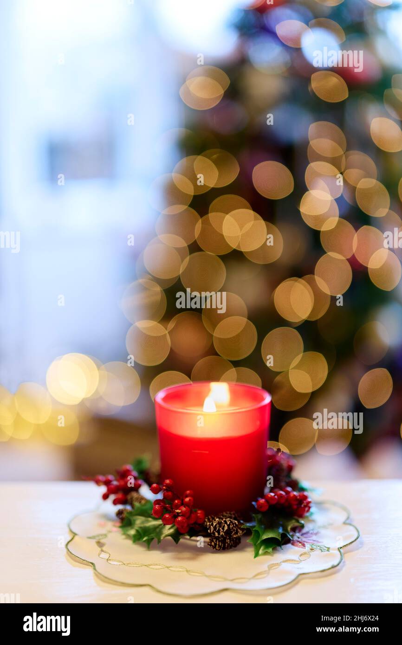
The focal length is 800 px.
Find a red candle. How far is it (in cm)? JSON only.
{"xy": [214, 441], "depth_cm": 54.3}
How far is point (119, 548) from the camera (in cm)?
53.5
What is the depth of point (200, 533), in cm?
54.2
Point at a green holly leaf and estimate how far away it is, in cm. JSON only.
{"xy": [147, 525], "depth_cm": 54.6}
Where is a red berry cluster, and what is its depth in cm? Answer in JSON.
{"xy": [286, 502], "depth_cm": 54.7}
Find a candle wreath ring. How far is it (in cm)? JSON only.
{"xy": [194, 522], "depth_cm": 53.5}
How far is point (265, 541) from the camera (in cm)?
52.5
